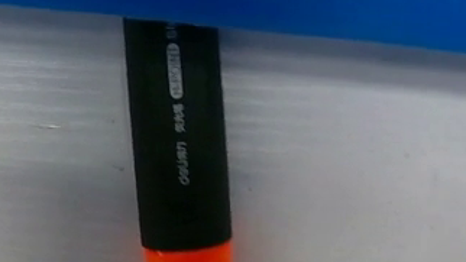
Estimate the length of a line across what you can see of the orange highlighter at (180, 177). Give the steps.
Physical span ≈ 2.6 cm
Edge pixels: (136, 181), (227, 174)
Span in the image = √((227 - 136)² + (181 - 174)²) = 91 px
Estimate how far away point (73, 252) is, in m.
0.184
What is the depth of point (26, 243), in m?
0.182
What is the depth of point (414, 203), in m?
0.181
